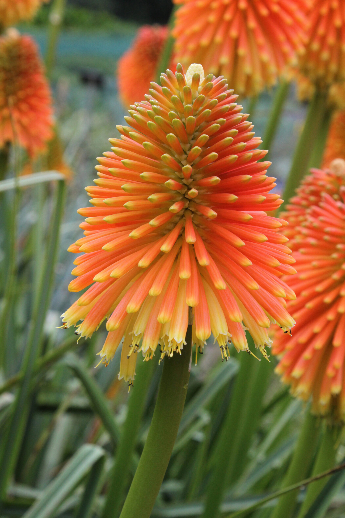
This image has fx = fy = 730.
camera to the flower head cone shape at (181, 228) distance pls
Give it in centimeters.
34.4 cm, roughly.
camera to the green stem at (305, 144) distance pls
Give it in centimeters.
56.0 cm, roughly.
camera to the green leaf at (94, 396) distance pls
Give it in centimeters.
49.8 cm, roughly.
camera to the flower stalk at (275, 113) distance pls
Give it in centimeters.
62.4 cm, roughly.
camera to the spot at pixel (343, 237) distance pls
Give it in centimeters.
41.7 cm, roughly.
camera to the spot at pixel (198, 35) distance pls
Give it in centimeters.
57.0 cm, roughly.
